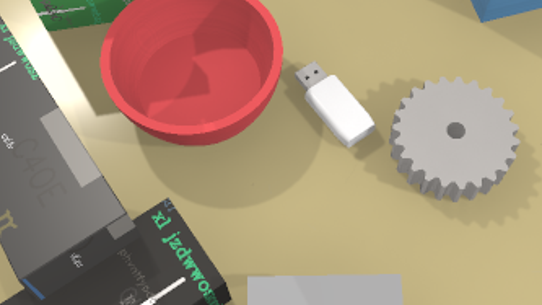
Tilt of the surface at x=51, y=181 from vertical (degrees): 78 deg
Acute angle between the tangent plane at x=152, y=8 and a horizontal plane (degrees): 80 deg
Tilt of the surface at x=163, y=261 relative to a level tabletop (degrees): 0 deg
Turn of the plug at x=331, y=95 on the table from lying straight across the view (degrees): 55 deg
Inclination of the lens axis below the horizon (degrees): 65 deg
